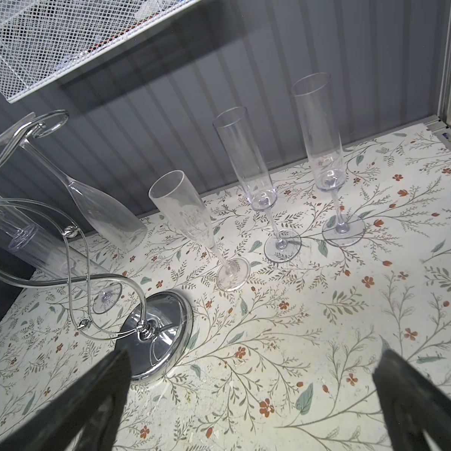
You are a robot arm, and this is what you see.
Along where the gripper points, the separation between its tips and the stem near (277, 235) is 33.2cm.
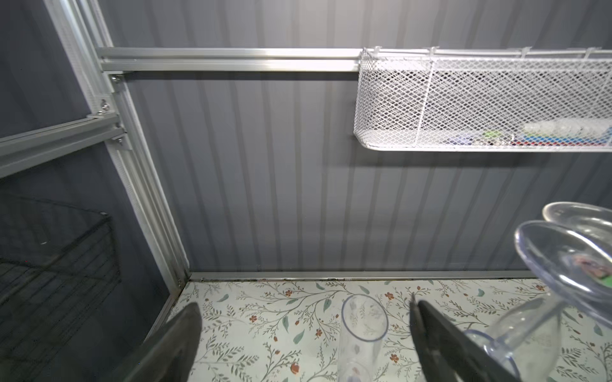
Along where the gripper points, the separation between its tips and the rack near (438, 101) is 22.9cm.
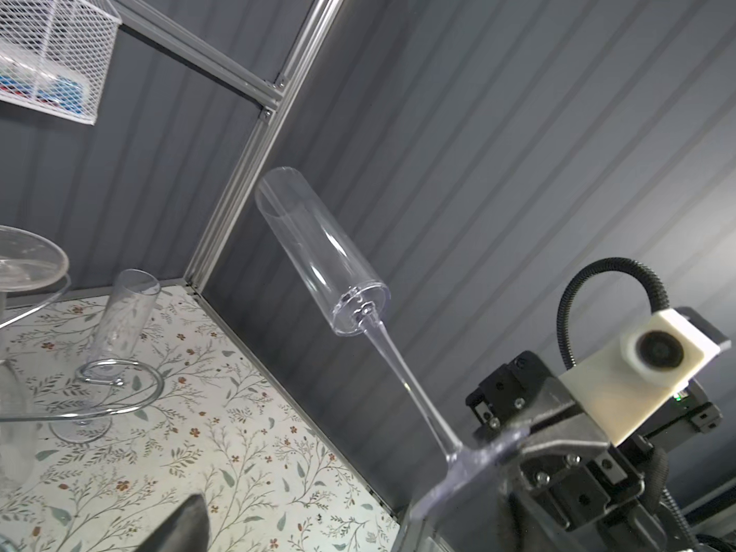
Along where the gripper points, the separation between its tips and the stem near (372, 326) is 13.0cm.
